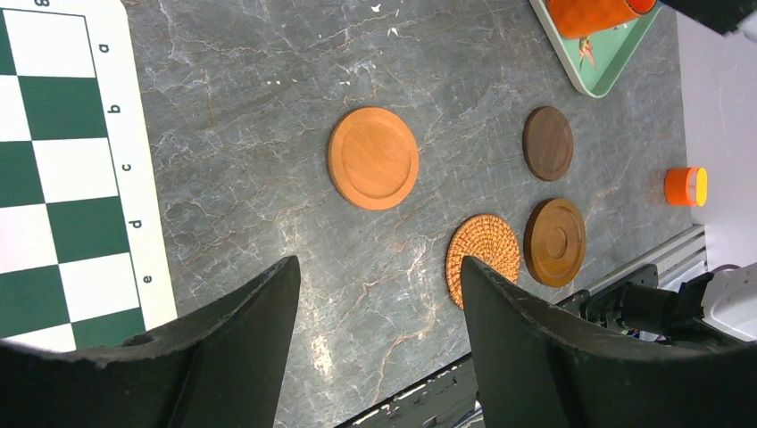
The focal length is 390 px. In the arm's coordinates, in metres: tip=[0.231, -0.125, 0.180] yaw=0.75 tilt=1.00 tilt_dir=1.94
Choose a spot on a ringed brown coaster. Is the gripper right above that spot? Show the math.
Ringed brown coaster: at (374, 158)
Where the gripper would land: (269, 242)
Gap right in the picture ≈ 0.089 m
Gap up in the picture ≈ 0.072 m
Picture right, in the arm's axes = (cos(yaw), sin(yaw)) = (cos(0.75), sin(0.75)) = (0.732, 0.682)
Picture up, in the arm's axes = (-sin(yaw), cos(yaw)) = (-0.682, 0.732)
Move = gap right × picture right + gap up × picture up = 0.089 × (0.732, 0.682) + 0.072 × (-0.682, 0.732) = (0.016, 0.113) m
Goal = tip + move = (0.231, -0.125) + (0.016, 0.113) = (0.247, -0.012) m
Length of the move = √(0.016² + 0.113²) = 0.114 m
Lined up (within 0.02 m)? 0.114 ≥ 0.02, so no
